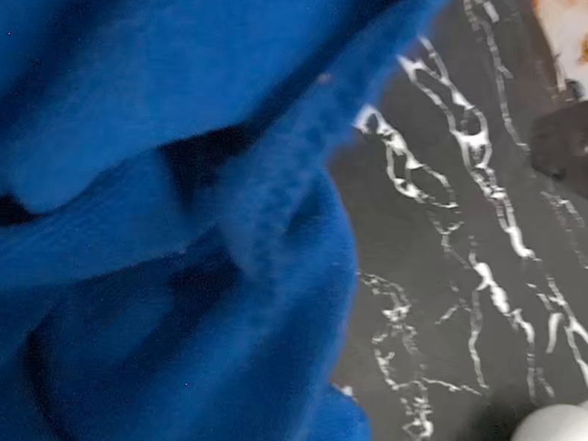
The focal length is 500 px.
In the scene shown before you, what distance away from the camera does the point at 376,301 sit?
19.7cm

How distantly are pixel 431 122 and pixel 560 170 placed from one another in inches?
4.27

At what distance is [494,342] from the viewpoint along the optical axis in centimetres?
22.8

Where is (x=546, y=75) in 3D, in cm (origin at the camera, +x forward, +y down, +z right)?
(29.3, -8.8, 16.1)

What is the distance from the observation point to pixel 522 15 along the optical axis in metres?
0.291

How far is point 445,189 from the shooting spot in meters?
0.228

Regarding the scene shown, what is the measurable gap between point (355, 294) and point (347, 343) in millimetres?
18

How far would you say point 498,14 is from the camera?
27.7 centimetres

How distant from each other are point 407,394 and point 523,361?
83mm

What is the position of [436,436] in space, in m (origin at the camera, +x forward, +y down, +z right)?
(0.200, 0.085, 0.060)

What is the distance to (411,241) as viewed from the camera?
0.212 m

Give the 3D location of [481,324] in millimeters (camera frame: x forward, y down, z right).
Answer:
(226, 47, 90)

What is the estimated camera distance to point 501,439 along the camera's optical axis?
218 mm

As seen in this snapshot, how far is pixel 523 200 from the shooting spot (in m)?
0.257

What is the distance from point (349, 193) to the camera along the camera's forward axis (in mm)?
199

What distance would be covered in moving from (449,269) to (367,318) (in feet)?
0.171
